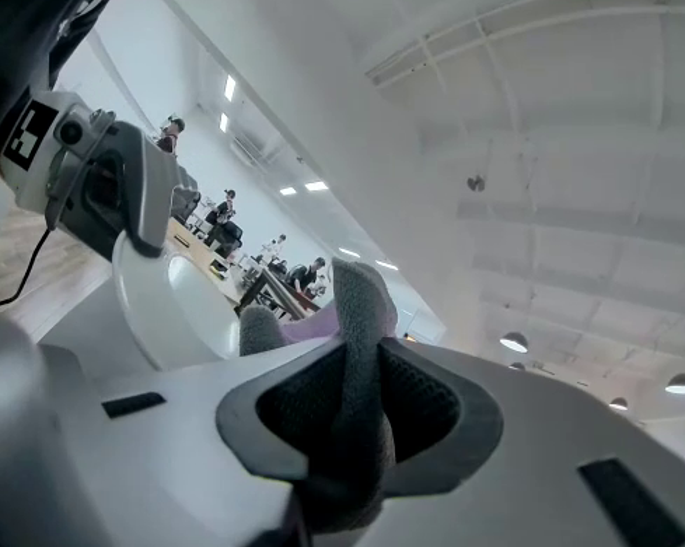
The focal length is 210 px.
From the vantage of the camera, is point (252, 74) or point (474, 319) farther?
point (474, 319)

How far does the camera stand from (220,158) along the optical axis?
4.850 metres

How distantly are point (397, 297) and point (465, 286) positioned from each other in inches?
70.29

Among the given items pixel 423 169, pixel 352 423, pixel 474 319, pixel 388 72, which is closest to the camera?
pixel 352 423

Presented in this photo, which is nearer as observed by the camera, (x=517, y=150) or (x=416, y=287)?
(x=517, y=150)

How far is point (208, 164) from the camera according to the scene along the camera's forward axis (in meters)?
4.762

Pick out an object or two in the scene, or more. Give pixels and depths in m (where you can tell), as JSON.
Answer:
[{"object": "cloth", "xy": [349, 321], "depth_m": 0.107}, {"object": "plate", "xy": [174, 300]}]

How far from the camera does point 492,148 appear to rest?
6.152 feet

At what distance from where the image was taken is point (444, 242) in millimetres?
3469

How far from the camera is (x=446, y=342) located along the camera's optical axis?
4938mm

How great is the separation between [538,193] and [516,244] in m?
1.211

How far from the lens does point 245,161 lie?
5.070 m

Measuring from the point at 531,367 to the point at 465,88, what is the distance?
654.2 cm

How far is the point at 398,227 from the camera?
2.871 meters

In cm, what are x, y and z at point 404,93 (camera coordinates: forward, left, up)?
(194.4, -72.0, 219.2)

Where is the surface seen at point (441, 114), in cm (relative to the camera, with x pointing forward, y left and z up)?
(192.5, -117.9, 189.9)

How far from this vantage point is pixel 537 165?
1.680m

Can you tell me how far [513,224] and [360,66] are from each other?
10.379ft
